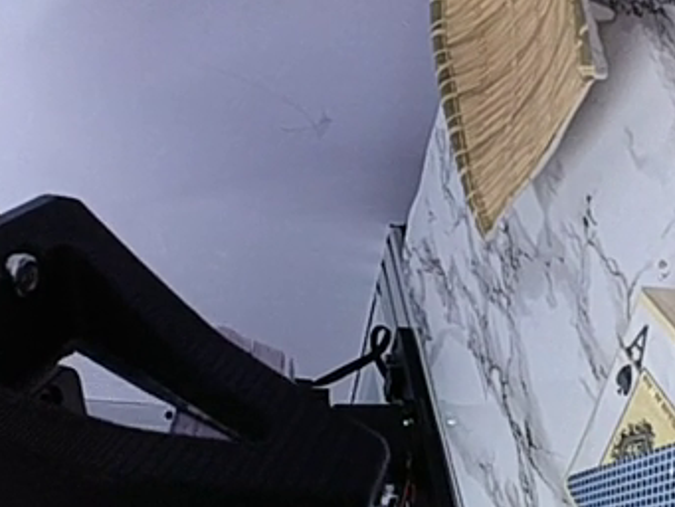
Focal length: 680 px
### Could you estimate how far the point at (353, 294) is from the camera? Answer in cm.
Approx. 69.4 cm

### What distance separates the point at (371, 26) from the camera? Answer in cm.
Approx. 52.0 cm

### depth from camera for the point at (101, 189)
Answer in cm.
Approx. 58.9 cm

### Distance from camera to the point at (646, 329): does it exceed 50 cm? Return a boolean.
False

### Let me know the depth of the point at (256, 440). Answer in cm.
Approx. 9.0 cm

